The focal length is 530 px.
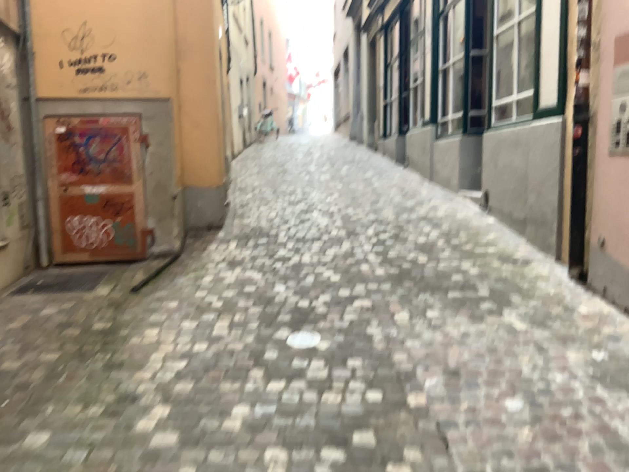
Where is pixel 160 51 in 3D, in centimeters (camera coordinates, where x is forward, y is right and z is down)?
(464, -131, -162)

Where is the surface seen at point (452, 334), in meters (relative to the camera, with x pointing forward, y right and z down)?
(3.15, 0.85, 0.58)

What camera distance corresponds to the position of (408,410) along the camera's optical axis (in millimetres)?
2400

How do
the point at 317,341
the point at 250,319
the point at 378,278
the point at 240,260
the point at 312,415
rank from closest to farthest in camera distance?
the point at 312,415 → the point at 317,341 → the point at 250,319 → the point at 378,278 → the point at 240,260

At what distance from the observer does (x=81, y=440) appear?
7.06 feet

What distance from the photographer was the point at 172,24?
4.61 m

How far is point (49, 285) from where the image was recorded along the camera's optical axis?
13.2 ft

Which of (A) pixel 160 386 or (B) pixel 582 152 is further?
(B) pixel 582 152

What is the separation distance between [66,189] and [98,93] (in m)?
0.88

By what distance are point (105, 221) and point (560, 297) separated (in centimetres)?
378

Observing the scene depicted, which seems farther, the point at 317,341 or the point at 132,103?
the point at 132,103

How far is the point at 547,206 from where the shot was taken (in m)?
4.34

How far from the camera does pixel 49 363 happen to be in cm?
276

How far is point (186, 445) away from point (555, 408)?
162cm

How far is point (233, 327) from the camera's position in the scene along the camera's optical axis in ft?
10.6

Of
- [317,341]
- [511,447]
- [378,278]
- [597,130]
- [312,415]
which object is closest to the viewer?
[511,447]

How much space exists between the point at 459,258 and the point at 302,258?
4.43 feet

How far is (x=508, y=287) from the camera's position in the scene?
12.7 feet

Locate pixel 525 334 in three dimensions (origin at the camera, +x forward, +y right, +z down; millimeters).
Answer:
(3131, 1278, 579)

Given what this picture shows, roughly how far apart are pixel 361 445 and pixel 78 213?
358 centimetres

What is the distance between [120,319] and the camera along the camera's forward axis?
3.32 metres

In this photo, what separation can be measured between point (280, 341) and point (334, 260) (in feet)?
5.20

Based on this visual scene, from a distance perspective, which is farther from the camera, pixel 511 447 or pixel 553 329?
pixel 553 329
